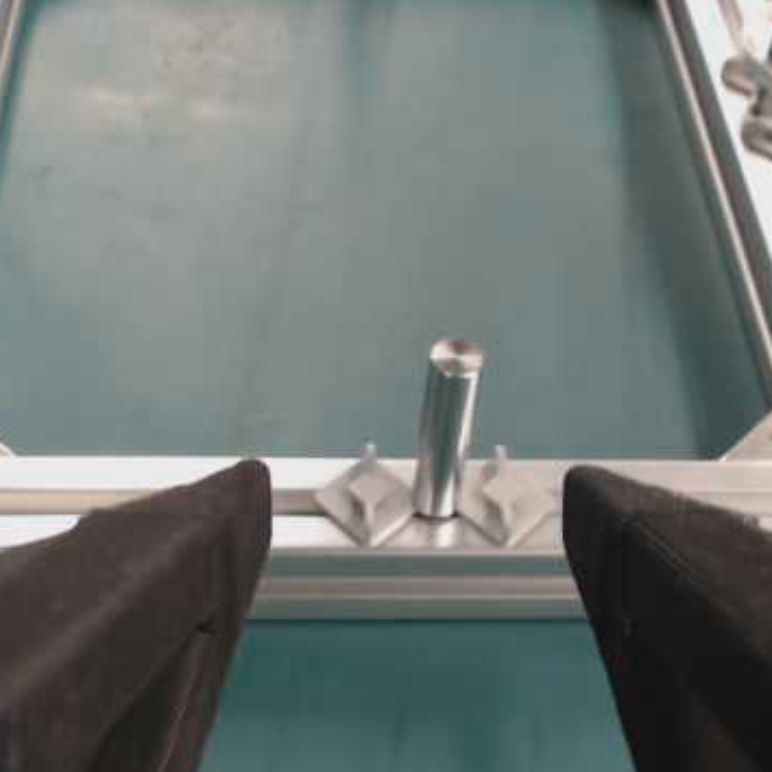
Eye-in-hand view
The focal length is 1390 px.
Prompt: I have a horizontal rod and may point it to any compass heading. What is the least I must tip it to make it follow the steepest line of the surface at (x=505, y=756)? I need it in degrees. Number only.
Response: 0

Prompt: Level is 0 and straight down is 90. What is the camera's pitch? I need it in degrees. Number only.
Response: 47

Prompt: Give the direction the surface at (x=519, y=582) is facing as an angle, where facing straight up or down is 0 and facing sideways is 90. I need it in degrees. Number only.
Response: 87

